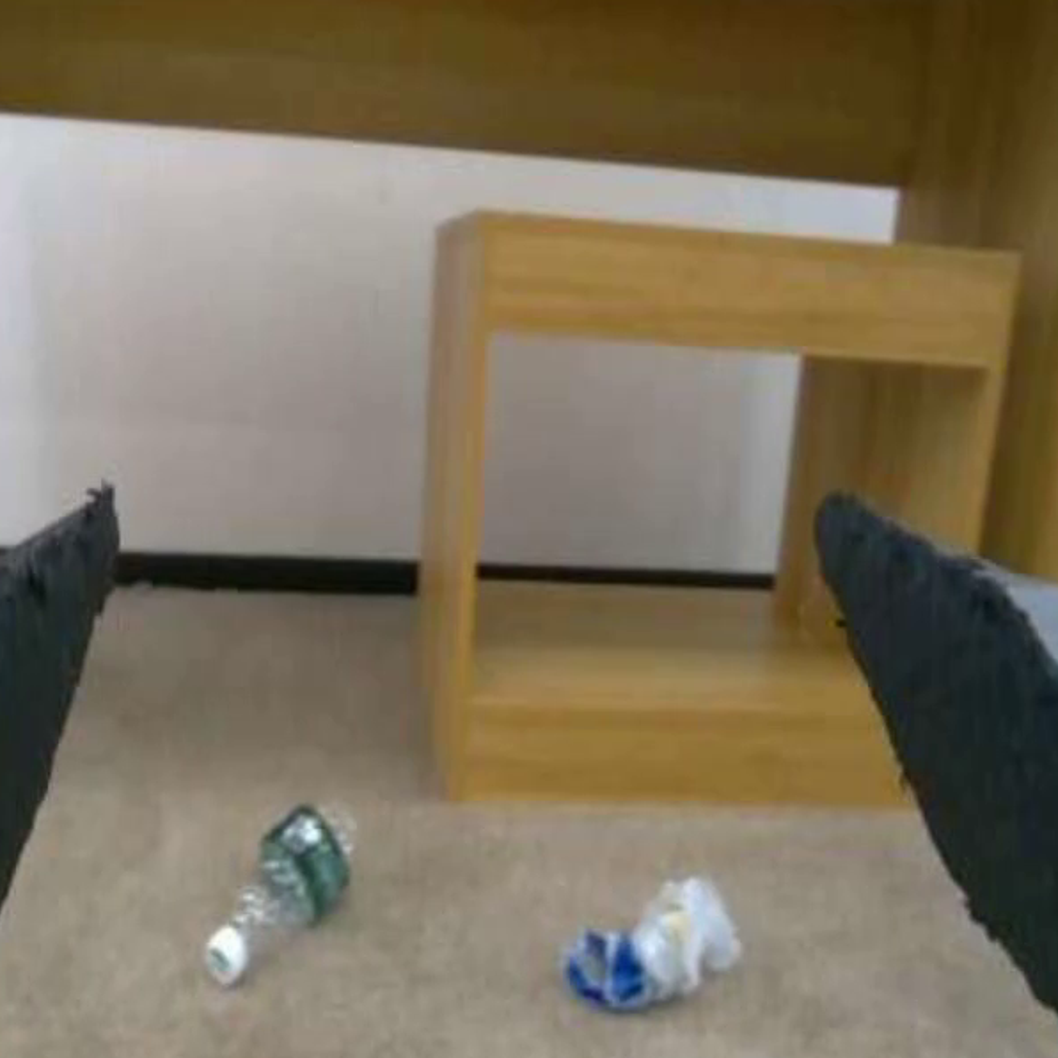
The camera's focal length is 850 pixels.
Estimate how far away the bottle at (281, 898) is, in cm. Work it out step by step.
Physical span ≈ 6.4 cm
Endpoints: (253, 883), (320, 919)
Apparent span = sqrt((320 - 253)^2 + (919 - 883)^2) = 76 px
Depth = focal length * physical span / apparent span = 850 * 6.4 / 76 = 71.6 cm
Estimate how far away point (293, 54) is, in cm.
107.9
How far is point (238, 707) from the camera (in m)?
1.098
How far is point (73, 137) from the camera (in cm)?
136.4
